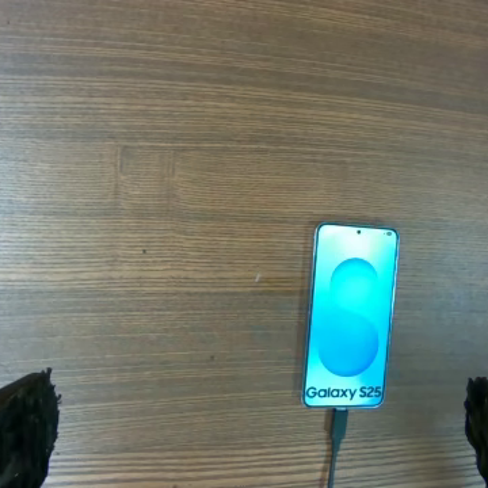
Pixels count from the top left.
forward reach from fingertips to the phone located at (351, 315): 218 mm.
required lateral move for the phone located at (351, 315): Right.
